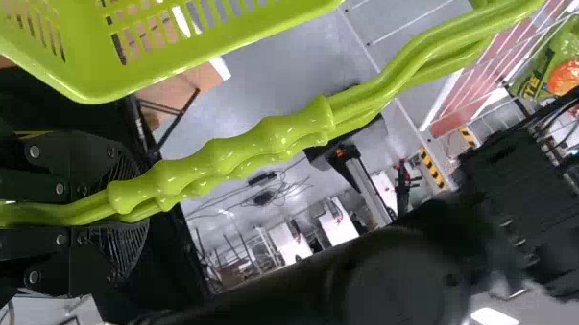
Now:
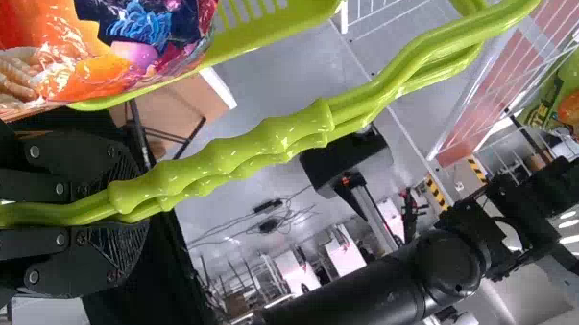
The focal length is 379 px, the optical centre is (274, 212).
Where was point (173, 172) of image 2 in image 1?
moved
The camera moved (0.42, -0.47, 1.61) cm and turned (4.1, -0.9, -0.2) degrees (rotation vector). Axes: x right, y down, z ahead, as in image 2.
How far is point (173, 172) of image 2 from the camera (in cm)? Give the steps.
Match in image 1: it moved, so can't triangulate
Depth ≈ 14.6 cm
